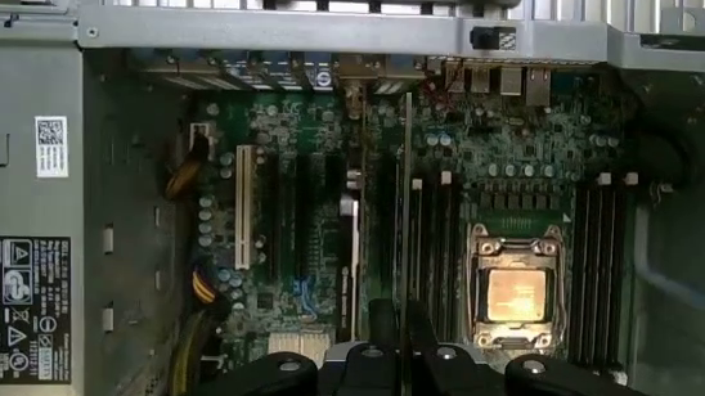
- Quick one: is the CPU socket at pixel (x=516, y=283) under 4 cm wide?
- No
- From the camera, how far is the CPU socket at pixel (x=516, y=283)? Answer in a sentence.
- Looking through the camera, the CPU socket at pixel (x=516, y=283) is about 36.8 cm away.
